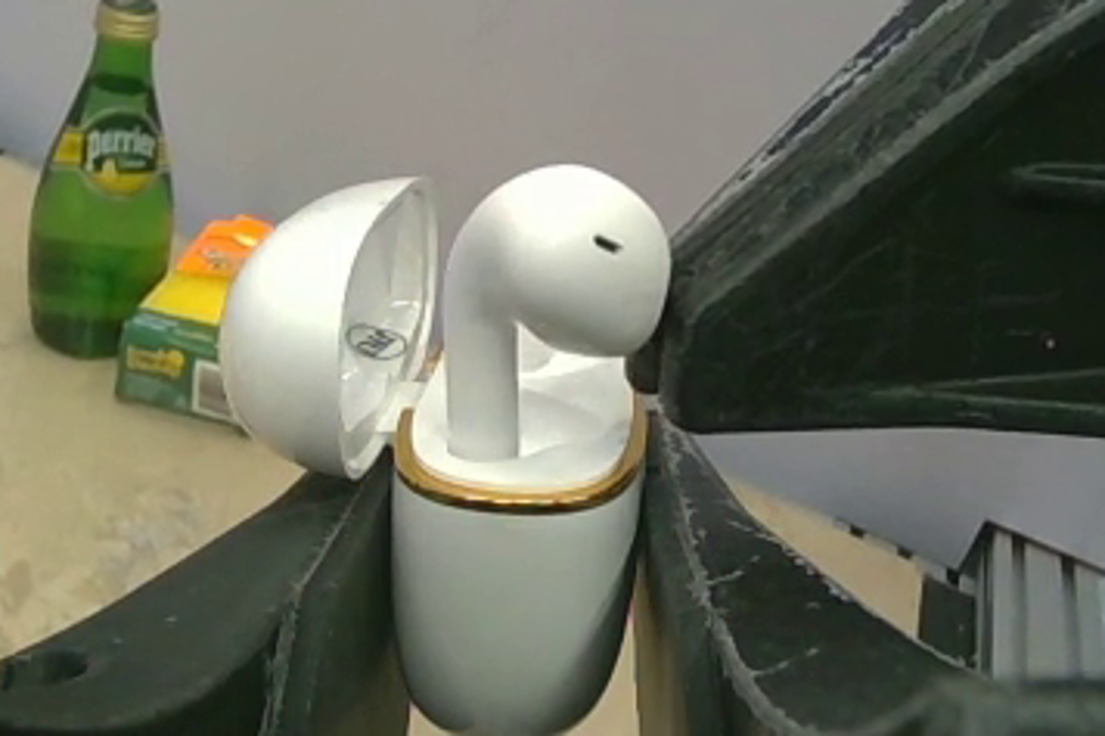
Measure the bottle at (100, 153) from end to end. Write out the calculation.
Physical size ~ 18.0 cm
Endpoints: (100, 1), (100, 355)
Size in the image = 355 - 1 = 354 px
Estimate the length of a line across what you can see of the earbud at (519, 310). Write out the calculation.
Physical size ~ 2.2 cm
Endpoints: (448, 374), (642, 200)
Size in the image = sqrt((642 - 448)**2 + (374 - 200)**2) = 261 px
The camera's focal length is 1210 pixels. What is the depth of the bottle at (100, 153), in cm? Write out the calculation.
Distance from the camera = focal length * physical size / size in the image = 1210 * 18.0 / 354 = 61.5 cm
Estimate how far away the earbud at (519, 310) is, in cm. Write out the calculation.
Distance from the camera = focal length * physical size / size in the image = 1210 * 2.2 / 261 = 10.2 cm
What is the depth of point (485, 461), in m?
0.106
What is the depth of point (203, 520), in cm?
54.5
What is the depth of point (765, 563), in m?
0.095
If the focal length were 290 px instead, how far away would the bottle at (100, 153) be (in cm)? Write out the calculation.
Distance from the camera = focal length * physical size / size in the image = 290 * 18.0 / 354 = 14.7 cm
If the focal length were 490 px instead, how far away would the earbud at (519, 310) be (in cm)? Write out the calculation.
Distance from the camera = focal length * physical size / size in the image = 490 * 2.2 / 261 = 4.1 cm
